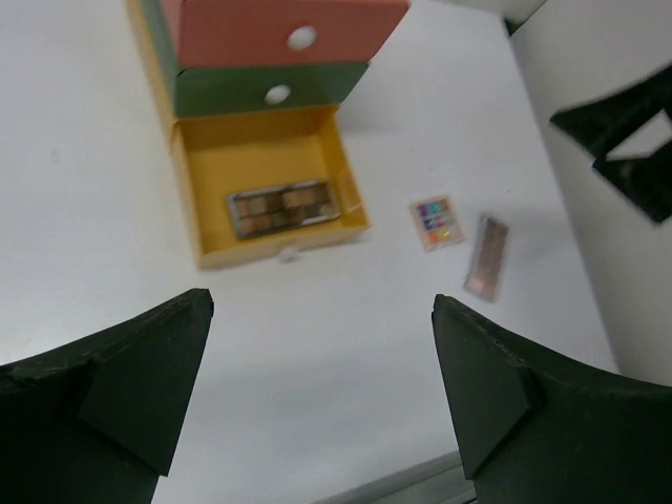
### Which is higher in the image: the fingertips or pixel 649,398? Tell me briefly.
In the image, the fingertips appear higher than pixel 649,398.

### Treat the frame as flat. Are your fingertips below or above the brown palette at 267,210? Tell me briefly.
In the frame, the fingertips are below the brown palette at 267,210.

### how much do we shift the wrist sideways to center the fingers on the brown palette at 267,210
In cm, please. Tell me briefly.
Something like 7.4 cm left.

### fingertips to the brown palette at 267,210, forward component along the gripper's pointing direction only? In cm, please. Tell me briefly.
Estimated 25.5 cm.

